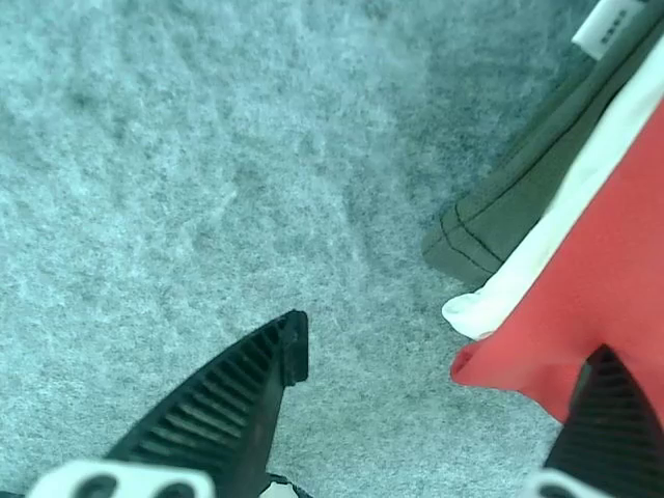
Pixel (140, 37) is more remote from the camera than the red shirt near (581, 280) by 23 mm.
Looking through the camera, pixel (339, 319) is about 179 mm away.
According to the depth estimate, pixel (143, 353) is 192 mm from the camera.
